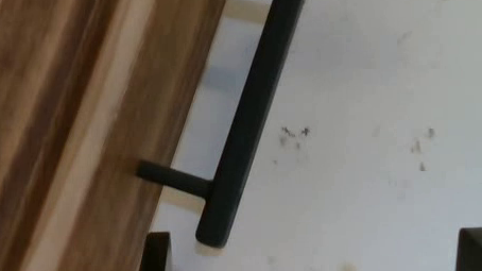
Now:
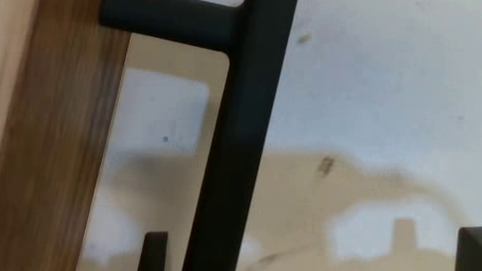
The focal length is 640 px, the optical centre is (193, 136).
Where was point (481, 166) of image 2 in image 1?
out of view
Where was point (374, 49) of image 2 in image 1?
out of view
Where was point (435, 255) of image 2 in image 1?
out of view
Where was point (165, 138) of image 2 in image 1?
out of view
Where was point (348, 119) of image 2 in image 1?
out of view
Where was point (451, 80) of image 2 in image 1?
out of view
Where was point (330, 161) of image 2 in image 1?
out of view
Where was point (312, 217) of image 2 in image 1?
out of view
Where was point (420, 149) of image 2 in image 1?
out of view
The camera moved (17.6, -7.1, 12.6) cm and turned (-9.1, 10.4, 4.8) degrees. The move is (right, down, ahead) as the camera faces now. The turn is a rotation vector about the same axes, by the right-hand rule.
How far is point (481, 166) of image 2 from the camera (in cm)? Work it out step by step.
In image 1: out of view, so can't triangulate
Depth by eye ≈ 24.1 cm
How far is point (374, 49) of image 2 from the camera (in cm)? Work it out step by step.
In image 1: out of view, so can't triangulate
Depth by eye ≈ 24.7 cm
